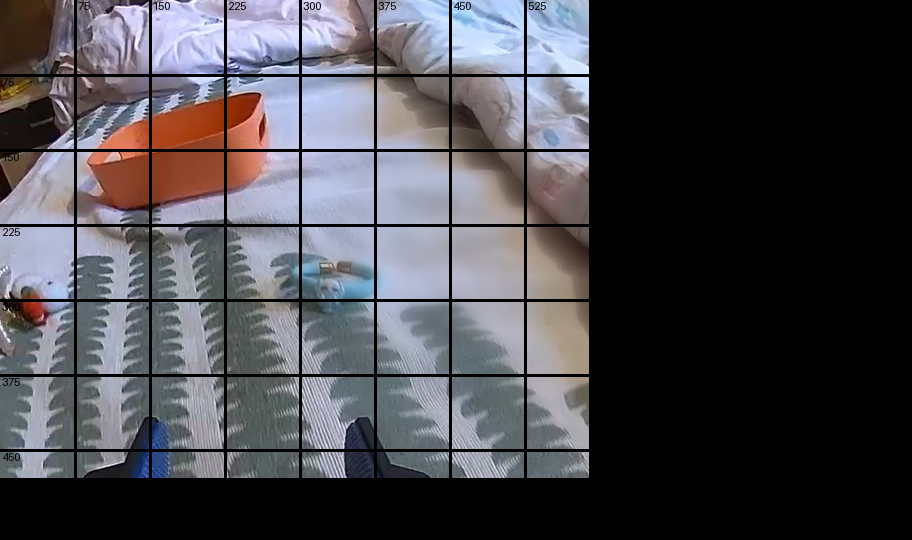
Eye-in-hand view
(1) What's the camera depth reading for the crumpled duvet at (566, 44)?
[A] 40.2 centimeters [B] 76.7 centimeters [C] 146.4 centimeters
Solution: B
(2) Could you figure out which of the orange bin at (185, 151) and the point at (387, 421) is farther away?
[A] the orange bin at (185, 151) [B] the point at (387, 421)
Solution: A
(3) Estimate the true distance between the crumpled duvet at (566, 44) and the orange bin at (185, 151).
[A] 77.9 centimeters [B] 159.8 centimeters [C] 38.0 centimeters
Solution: A
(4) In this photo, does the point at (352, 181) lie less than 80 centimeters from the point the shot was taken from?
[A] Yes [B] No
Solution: A
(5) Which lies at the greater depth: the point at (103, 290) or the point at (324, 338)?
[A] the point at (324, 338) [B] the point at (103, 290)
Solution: B
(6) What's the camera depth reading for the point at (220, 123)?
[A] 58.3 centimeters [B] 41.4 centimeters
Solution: A
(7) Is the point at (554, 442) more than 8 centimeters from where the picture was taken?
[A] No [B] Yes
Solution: B
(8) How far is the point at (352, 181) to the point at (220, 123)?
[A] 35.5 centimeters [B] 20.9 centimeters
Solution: B
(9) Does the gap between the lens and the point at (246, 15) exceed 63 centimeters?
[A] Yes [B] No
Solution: A
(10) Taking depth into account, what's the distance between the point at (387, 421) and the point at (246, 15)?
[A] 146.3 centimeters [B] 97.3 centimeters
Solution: B
